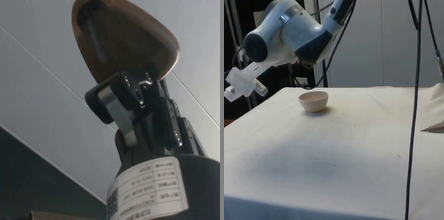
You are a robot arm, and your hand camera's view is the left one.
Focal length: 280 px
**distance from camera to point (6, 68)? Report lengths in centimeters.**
roughly 61.4 cm

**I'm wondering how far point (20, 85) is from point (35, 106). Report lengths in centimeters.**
roughly 6.4 cm

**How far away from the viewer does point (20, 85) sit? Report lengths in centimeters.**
roughly 63.9 cm

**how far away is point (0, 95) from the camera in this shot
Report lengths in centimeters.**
roughly 65.1 cm

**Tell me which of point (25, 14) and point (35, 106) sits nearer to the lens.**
point (25, 14)

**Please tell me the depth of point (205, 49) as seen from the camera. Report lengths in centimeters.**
roughly 58.8 cm

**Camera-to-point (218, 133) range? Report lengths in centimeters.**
roughly 73.0 cm

